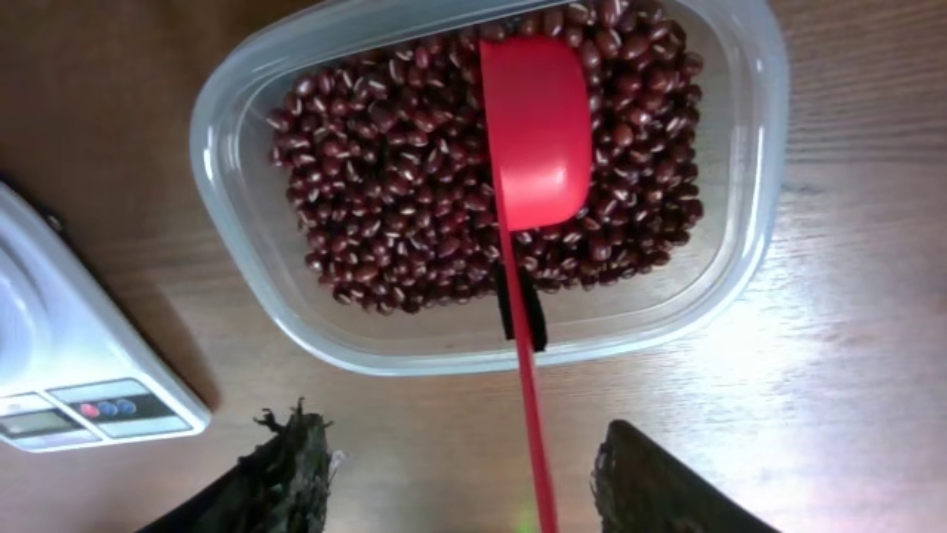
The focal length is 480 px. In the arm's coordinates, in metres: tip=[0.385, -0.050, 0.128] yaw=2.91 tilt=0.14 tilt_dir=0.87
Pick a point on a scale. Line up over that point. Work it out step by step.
Scale: at (93, 393)
Going straight down, the gripper lands at: (485, 239)
Offset right in the image ~ -0.232 m
Offset up in the image ~ -0.134 m
Image right, in the arm's axes = (cos(yaw), sin(yaw)) = (cos(2.91), sin(2.91)) = (-0.973, 0.230)
Image up, in the arm's axes = (-sin(yaw), cos(yaw)) = (-0.230, -0.973)
Move = offset right * image right + offset up * image up = -0.232 * (-0.973, 0.230) + (-0.134) * (-0.230, -0.973) = (0.257, 0.077) m
Goal = tip + move = (0.385, -0.050) + (0.257, 0.077) = (0.642, 0.027) m
Distance to move = sqrt(0.257**2 + 0.077**2) = 0.268 m
Lined up to begin with (within 0.02 m)? 0.268 >= 0.02, so no
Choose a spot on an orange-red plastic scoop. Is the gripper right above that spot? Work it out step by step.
Orange-red plastic scoop: at (534, 80)
Going straight down, the gripper lands at: (485, 239)
Offset right in the image ~ 0.013 m
Offset up in the image ~ 0.054 m
Image right, in the arm's axes = (cos(yaw), sin(yaw)) = (cos(2.91), sin(2.91)) = (-0.973, 0.230)
Image up, in the arm's axes = (-sin(yaw), cos(yaw)) = (-0.230, -0.973)
Move = offset right * image right + offset up * image up = 0.013 * (-0.973, 0.230) + 0.054 * (-0.230, -0.973) = (-0.025, -0.050) m
Goal = tip + move = (0.385, -0.050) + (-0.025, -0.050) = (0.360, -0.100) m
Distance to move = sqrt((-0.025)**2 + (-0.050)**2) = 0.056 m
Lined up (within 0.02 m)? 0.056 >= 0.02, so no
